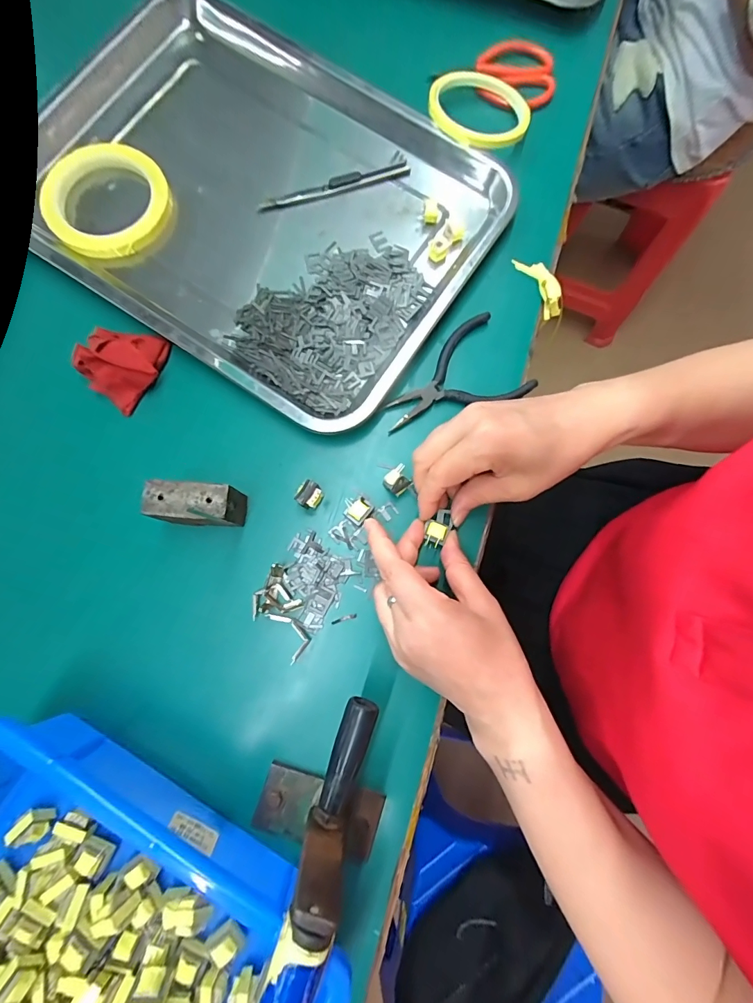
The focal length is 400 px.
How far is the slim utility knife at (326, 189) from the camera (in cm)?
35.9
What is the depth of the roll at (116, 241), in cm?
34.5
